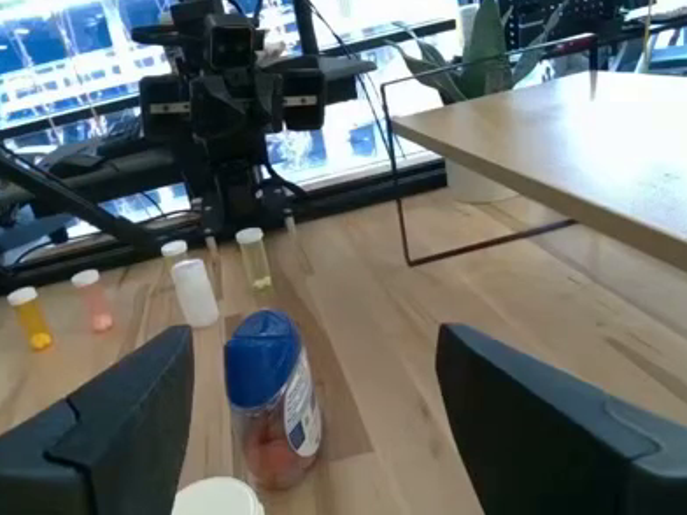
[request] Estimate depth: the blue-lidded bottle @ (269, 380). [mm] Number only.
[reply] 307
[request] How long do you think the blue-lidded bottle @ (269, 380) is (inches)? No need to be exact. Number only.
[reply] 4
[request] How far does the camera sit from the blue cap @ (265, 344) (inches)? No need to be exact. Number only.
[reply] 12
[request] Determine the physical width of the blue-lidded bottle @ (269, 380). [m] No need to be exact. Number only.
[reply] 0.05
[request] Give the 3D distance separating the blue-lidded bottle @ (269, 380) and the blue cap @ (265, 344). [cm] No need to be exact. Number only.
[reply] 2
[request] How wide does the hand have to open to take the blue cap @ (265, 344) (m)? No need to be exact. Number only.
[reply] 0.04
